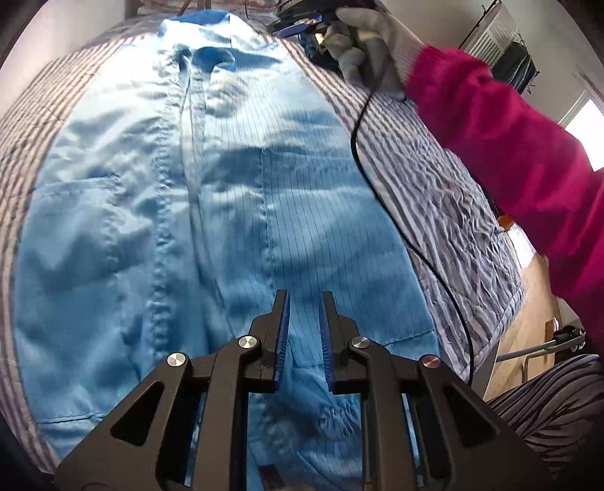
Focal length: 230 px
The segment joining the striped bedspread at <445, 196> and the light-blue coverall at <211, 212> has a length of 32 cm.
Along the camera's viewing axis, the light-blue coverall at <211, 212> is 14 cm out.
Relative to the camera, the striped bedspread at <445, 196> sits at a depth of 30 cm.
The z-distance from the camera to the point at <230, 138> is 18 cm.
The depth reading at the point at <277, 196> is 17 cm.
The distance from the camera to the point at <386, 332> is 15 cm.
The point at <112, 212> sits 12 cm from the camera.
